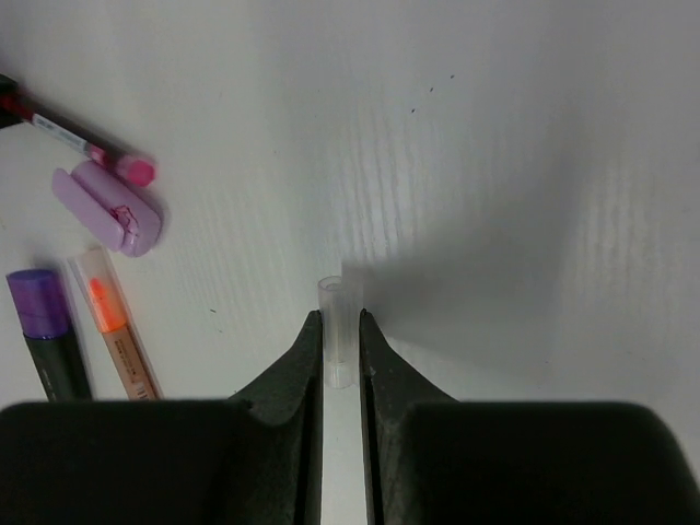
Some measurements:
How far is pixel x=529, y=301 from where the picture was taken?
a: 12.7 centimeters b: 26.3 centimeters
a

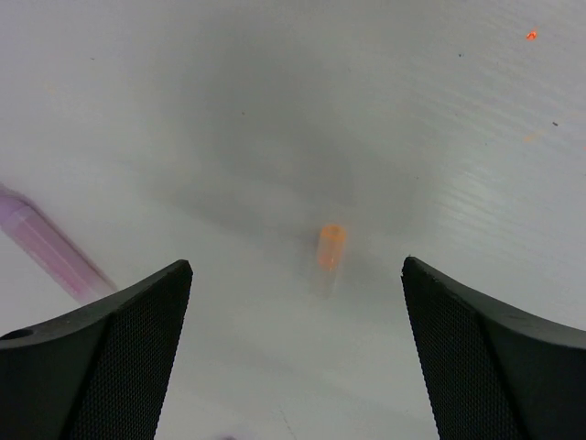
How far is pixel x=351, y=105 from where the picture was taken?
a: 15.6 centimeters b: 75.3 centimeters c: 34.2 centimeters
a

